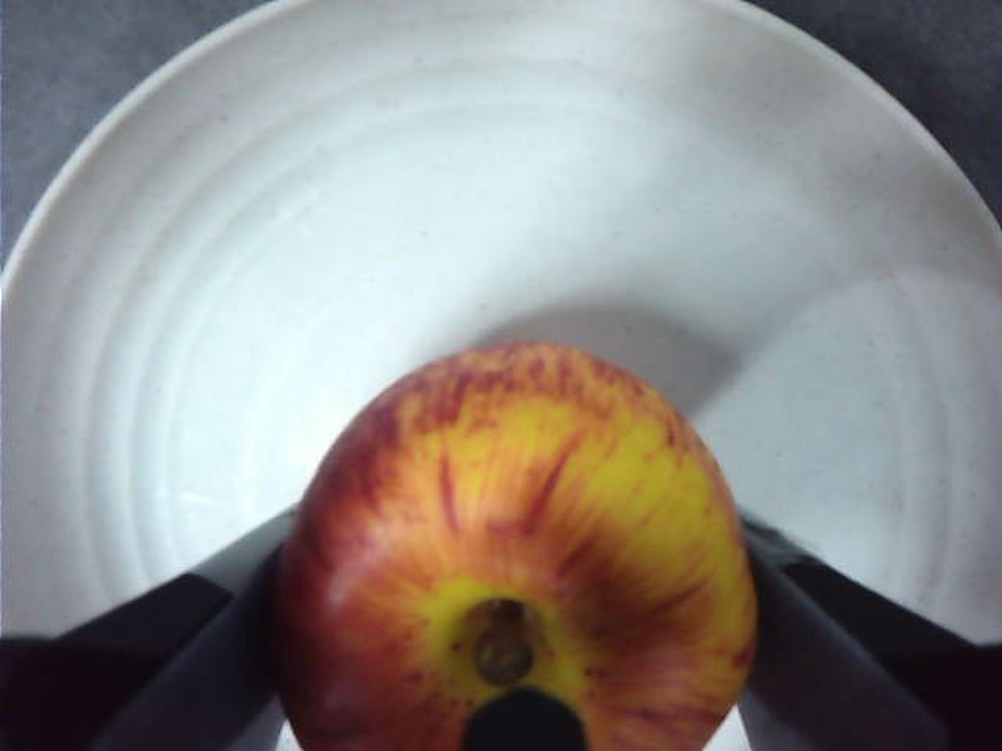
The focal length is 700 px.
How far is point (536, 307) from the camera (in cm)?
14.2
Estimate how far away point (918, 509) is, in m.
0.140
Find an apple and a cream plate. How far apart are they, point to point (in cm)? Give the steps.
Apple: at (517, 524), depth ≈ 8.1 cm
Cream plate: at (353, 191), depth ≈ 13.6 cm
Gap across the image ≈ 6.1 cm
Depth gap = 13.6 − 8.1 = 5.5 cm
Total distance = √(gap across the image² + depth gap²) = √(6.1² + 5.5²) = 8.2 cm
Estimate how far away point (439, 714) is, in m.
0.084
